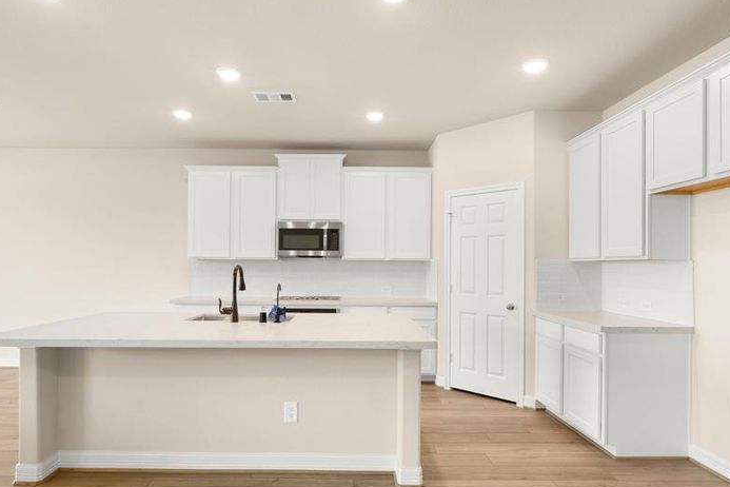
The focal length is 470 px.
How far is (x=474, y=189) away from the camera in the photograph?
481 cm

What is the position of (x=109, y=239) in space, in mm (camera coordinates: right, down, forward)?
(-3139, -42, 5689)

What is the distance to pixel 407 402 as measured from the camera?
271cm

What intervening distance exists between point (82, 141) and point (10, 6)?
3125 millimetres

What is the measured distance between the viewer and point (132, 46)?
3.09 m

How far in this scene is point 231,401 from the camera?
9.34 ft

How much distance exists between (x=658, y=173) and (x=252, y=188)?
387 centimetres

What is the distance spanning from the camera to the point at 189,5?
2599mm

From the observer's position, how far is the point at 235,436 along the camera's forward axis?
284 centimetres

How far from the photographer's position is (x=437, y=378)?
5003mm

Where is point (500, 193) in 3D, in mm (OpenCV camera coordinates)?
(1299, -475, 4597)

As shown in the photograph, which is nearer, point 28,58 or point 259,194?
point 28,58

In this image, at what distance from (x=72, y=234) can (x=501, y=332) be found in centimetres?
512

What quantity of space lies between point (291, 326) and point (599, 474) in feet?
6.97

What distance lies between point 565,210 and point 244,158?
367 cm

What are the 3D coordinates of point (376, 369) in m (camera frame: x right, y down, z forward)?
(0.07, 0.77, 2.87)

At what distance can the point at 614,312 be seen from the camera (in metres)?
4.03

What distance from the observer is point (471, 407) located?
14.0 feet

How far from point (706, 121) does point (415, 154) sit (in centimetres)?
340

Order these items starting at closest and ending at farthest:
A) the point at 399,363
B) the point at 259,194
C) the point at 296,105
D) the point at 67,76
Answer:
the point at 399,363 → the point at 67,76 → the point at 296,105 → the point at 259,194

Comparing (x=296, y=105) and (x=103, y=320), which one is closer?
(x=103, y=320)

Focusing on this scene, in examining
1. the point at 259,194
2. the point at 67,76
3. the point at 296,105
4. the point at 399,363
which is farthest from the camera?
the point at 259,194

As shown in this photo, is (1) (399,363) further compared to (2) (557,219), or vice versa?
(2) (557,219)
